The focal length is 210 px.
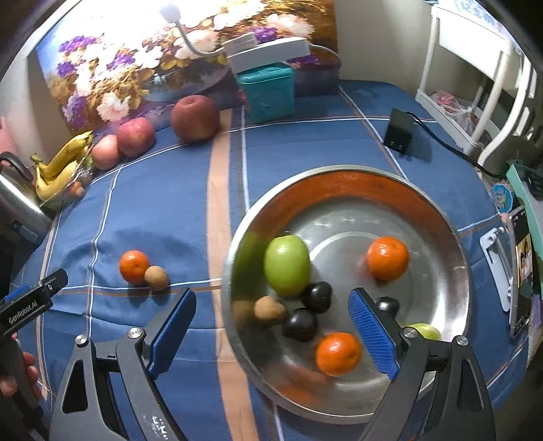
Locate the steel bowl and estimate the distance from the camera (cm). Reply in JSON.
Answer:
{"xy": [441, 217], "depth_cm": 16.1}

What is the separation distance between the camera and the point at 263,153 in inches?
10.16

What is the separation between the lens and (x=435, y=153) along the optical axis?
24.0 cm

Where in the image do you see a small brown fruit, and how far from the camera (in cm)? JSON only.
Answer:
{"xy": [156, 278], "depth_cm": 18.2}

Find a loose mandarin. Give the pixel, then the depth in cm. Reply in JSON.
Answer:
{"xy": [134, 266], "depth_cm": 18.3}

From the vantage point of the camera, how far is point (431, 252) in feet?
0.565

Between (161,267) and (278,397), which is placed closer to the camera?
(278,397)

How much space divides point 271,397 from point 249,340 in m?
0.050

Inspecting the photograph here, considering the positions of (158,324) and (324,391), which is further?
(324,391)

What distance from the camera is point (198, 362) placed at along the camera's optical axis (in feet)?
0.524

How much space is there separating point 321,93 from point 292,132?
146mm

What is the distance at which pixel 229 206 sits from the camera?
225 mm

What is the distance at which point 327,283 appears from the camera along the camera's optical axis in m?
0.168

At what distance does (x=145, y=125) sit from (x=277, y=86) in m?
0.234

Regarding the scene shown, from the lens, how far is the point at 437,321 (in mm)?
141

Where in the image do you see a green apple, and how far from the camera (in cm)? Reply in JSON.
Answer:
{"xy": [287, 265], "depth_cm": 15.8}

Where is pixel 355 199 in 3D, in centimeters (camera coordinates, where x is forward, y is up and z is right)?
(20.9, 3.6, 9.1)

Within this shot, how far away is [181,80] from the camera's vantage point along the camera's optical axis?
10.71 inches

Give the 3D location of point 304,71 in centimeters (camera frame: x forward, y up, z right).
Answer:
(28.7, 29.1, 6.1)

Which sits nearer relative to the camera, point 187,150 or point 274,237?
point 274,237

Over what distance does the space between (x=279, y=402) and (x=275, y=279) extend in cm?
9.8
